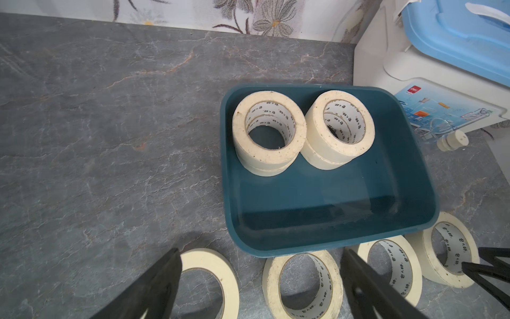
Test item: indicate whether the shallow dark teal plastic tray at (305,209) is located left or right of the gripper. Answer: Easy: right.
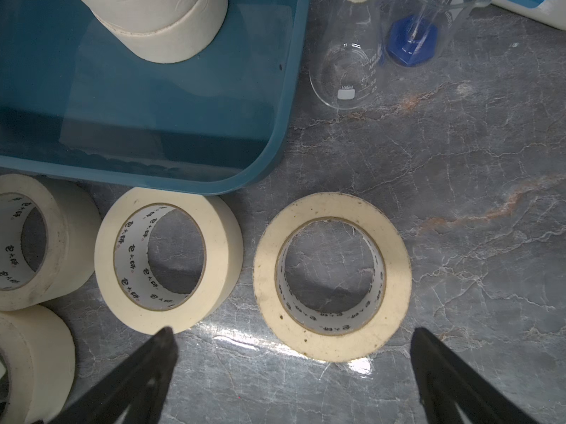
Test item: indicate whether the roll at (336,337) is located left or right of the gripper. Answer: Easy: right.
